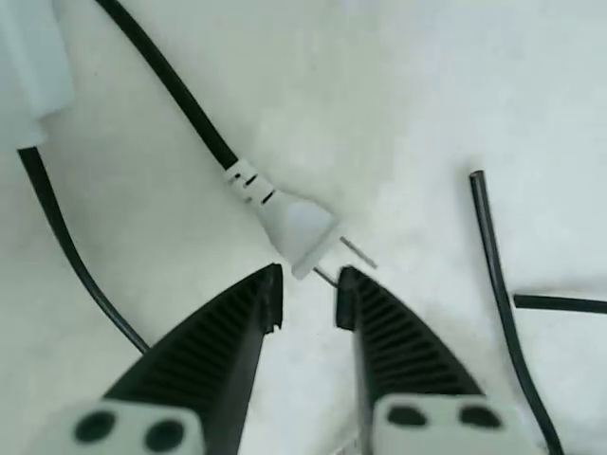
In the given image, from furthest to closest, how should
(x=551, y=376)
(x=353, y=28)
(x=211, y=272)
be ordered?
(x=551, y=376) → (x=211, y=272) → (x=353, y=28)

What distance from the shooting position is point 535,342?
0.163 meters

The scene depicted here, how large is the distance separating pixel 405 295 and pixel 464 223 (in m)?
0.032

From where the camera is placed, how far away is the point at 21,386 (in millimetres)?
159

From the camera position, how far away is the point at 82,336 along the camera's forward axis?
0.504 ft

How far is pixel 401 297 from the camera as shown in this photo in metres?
0.153

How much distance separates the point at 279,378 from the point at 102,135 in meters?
0.106

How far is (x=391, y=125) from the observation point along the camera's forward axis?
13.2cm

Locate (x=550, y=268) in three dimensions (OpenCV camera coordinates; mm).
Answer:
(89, 16, 152)

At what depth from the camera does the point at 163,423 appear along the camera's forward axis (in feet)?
0.240

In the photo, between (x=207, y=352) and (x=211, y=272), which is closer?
(x=207, y=352)

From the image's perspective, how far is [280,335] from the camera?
157mm

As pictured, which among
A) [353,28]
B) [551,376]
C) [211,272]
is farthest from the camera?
[551,376]

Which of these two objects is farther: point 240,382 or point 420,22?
point 420,22

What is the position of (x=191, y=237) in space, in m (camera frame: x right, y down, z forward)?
(-0.035, 0.005, 0.142)

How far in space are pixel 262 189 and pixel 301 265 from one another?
28 mm

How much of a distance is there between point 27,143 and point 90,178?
20 millimetres

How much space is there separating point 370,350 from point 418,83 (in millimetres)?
79

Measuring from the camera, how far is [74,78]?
0.414 ft

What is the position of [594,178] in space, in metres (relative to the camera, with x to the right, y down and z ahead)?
(0.097, -0.014, 0.142)

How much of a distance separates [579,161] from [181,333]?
0.434ft

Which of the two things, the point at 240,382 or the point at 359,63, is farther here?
the point at 359,63

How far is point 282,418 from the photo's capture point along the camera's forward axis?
17.1 centimetres
